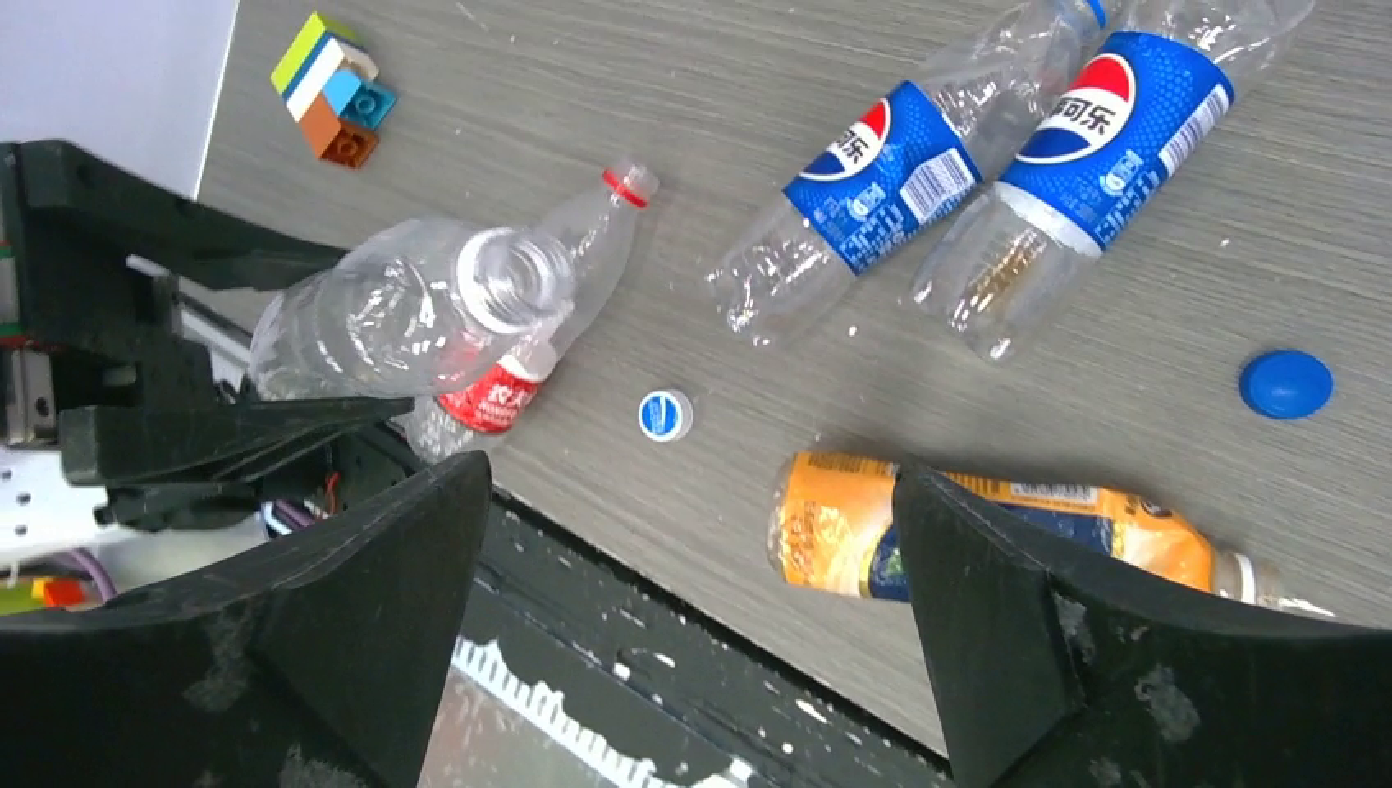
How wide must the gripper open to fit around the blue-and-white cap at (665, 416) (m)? Around 0.033 m, I'd say.
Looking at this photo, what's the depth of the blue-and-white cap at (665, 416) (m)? I'd say 0.422 m.
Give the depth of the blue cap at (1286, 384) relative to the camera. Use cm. That's 30.2 cm.
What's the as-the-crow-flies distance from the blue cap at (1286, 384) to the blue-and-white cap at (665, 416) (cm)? My estimate is 29.8 cm.
